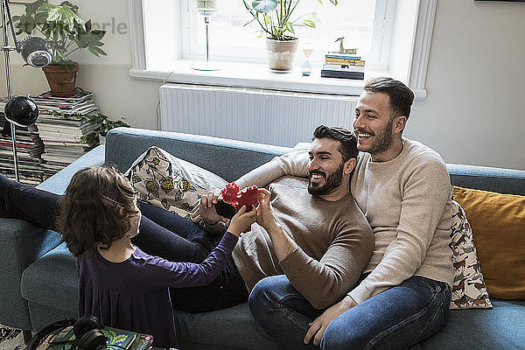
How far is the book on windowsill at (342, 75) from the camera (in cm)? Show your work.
Endpoints: (320, 73), (364, 76)
Physical size ≈ 24.4 cm
Apparent size = √((364 − 320)² + (76 − 73)²) = 44 px
Focal length ≈ 530 px
Distance = focal length × physical size ÷ apparent size = 530 × 24.4 ÷ 44 = 293.9 cm
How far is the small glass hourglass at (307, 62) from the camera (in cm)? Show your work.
Endpoints: (308, 43), (306, 76)
Physical size ≈ 18.9 cm
Apparent size = √((308 − 306)² + (76 − 43)²) = 33 px
Distance = focal length × physical size ÷ apparent size = 530 × 18.9 ÷ 33 = 303.5 cm
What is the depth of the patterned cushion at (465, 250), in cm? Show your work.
Endpoints: (455, 200), (456, 310)
Physical size ≈ 38.1 cm
Apparent size = √((456 − 455)² + (310 − 200)²) = 110 px
Distance = focal length × physical size ÷ apparent size = 530 × 38.1 ÷ 110 = 183.6 cm
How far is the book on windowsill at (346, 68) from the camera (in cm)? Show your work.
Endpoints: (322, 66), (365, 69)
Physical size ≈ 23.6 cm
Apparent size = √((365 − 322)² + (69 − 66)²) = 43 px
Distance = focal length × physical size ÷ apparent size = 530 × 23.6 ÷ 43 = 290.9 cm
